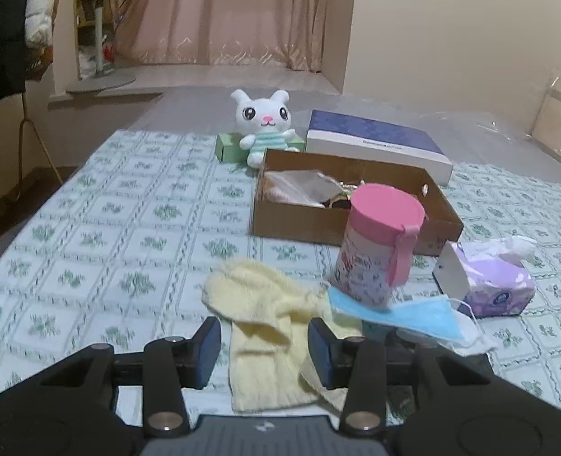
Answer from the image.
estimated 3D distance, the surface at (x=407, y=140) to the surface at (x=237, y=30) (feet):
5.4
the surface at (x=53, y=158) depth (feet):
5.0
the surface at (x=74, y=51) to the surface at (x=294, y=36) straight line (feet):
4.4
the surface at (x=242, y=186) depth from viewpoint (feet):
2.1
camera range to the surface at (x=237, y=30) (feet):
6.3
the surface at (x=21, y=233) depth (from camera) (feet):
1.4
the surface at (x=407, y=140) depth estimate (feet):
2.7
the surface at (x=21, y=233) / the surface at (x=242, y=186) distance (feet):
1.4
